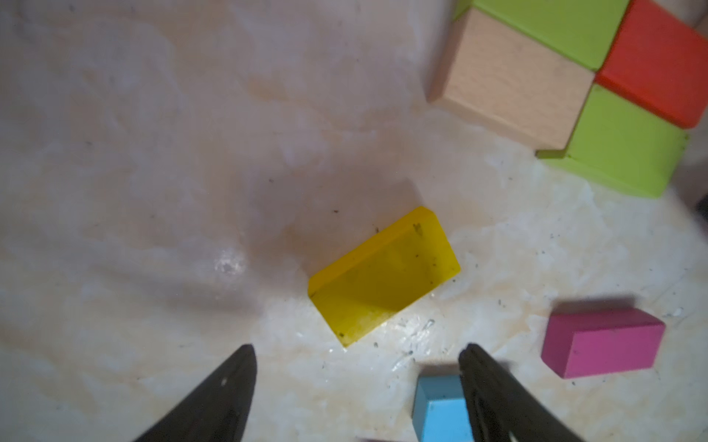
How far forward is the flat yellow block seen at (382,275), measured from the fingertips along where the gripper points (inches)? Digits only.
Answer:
0.8
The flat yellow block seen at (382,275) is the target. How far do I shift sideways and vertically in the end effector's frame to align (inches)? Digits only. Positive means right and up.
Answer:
[0.4, 0.9]
